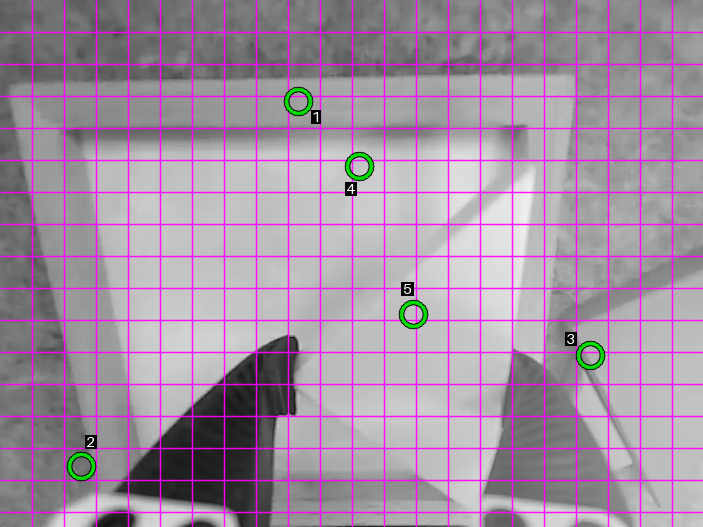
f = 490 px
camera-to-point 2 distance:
16 cm
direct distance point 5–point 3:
5 cm
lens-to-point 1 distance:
11 cm
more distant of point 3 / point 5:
point 3
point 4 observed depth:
12 cm
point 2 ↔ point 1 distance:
14 cm
